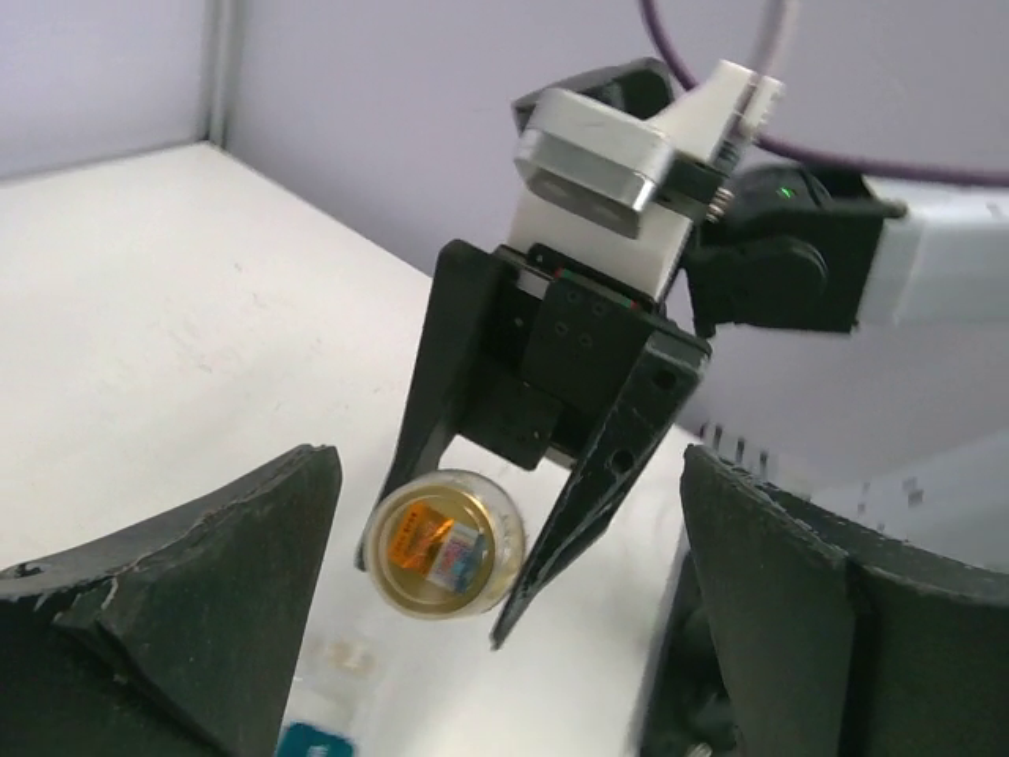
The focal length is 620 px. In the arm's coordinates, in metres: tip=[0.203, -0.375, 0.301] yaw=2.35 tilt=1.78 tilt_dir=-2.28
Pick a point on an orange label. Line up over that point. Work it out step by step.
Orange label: pixel (415, 544)
Going straight down, the gripper lands at: (451, 567)
Gap right in the picture: about -0.011 m
Gap up in the picture: about 0.006 m
Picture right, in the arm's axes = (cos(yaw), sin(yaw)) = (cos(2.35), sin(2.35)) = (-0.703, 0.711)
Picture up, in the arm's axes = (-sin(yaw), cos(yaw)) = (-0.711, -0.703)
Move = gap right * picture right + gap up * picture up = -0.011 * (-0.703, 0.711) + 0.006 * (-0.711, -0.703) = (0.003, -0.012) m
Goal = tip + move = (0.203, -0.375) + (0.003, -0.012) = (0.206, -0.387) m
Distance to move = sqrt(0.003^2 + (-0.012)^2) = 0.012 m
Lined up to begin with (within 0.02 m)? 0.012 < 0.02, so yes
